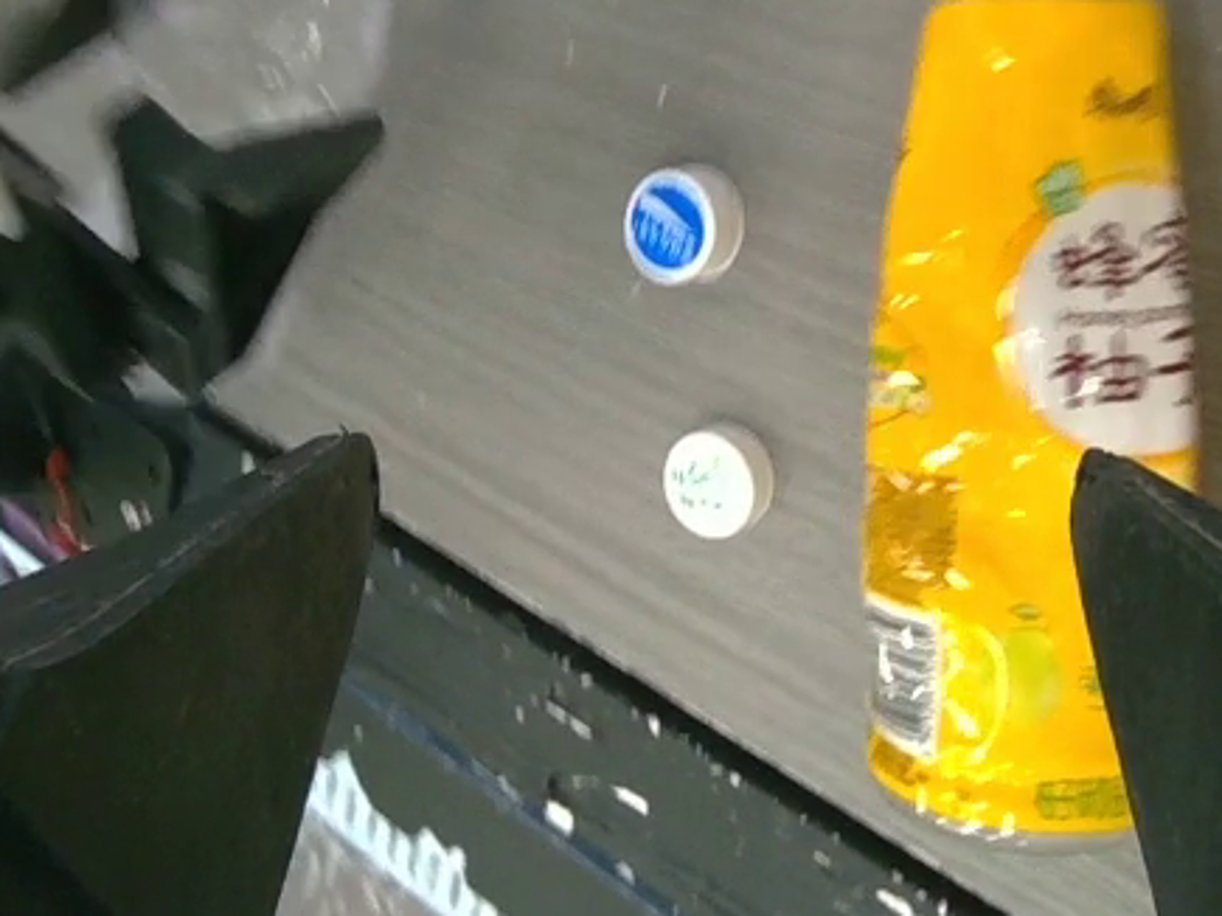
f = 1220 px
Would a robot be mistaken if it reported that the yellow bottle at (1035,332) appears right of the white cap at (720,470) in the camera image?
=> no
Trimming the picture strip by strip from its bottom, does the yellow bottle at (1035,332) survive longer than the white cap at (720,470)?
=> yes
Which way does the yellow bottle at (1035,332) travel if it's shoved outward, away from the photo's middle, left or right?
=> right
